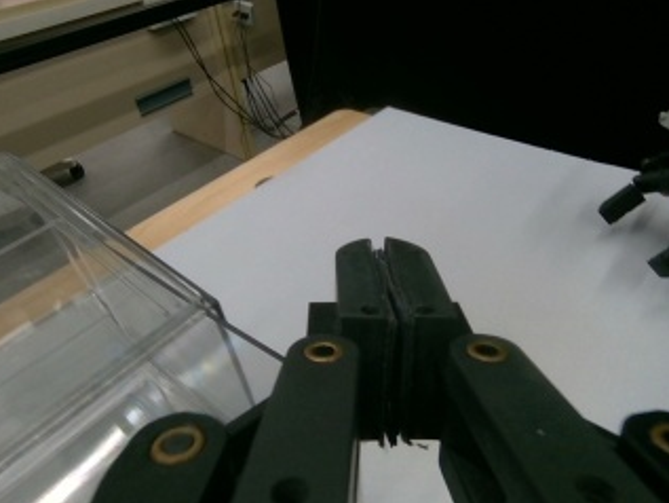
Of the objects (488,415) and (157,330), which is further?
(157,330)

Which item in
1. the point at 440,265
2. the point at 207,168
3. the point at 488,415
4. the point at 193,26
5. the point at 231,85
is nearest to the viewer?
the point at 488,415

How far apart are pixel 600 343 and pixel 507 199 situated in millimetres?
211

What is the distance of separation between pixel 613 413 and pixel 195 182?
5.725ft

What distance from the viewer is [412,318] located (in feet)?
0.255

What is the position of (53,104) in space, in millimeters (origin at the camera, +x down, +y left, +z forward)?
(-436, 835, 1347)

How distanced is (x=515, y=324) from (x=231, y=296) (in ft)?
0.891

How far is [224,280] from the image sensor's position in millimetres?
484

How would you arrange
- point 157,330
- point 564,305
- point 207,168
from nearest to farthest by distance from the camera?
point 157,330 < point 564,305 < point 207,168

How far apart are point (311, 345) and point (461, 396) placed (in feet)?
0.077

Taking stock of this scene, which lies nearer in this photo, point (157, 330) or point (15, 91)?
point (157, 330)

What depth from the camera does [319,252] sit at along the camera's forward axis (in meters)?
0.501

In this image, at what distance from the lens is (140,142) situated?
2186mm

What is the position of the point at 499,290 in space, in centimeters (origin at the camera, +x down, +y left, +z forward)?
(3.7, -15.5, 43.2)

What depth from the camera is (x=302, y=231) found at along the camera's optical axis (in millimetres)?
532

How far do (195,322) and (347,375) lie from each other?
93 mm

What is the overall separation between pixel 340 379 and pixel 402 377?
20 mm

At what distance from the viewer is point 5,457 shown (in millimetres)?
116

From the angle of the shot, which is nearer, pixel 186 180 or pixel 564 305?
pixel 564 305

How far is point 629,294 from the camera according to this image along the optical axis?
0.413 metres

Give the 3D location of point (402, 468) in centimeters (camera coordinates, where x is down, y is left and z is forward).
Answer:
(15.1, -4.7, 31.9)

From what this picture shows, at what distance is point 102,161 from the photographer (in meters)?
2.075

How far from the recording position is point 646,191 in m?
0.441
